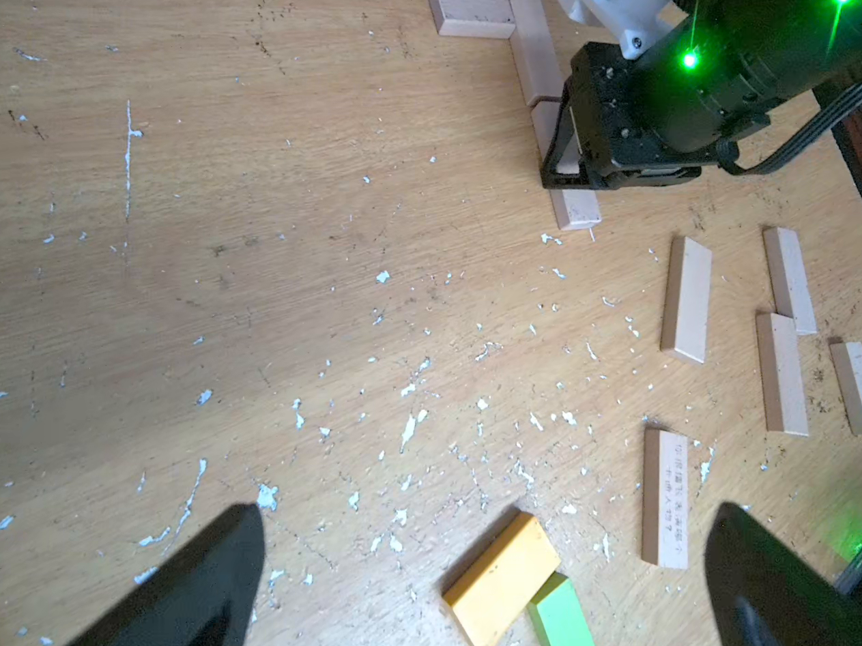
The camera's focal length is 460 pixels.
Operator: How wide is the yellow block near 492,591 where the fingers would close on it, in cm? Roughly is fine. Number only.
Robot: 3
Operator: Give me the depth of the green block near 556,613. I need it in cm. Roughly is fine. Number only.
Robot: 25
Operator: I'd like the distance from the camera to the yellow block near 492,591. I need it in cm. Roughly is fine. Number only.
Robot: 23
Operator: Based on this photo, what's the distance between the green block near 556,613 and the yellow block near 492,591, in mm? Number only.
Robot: 42
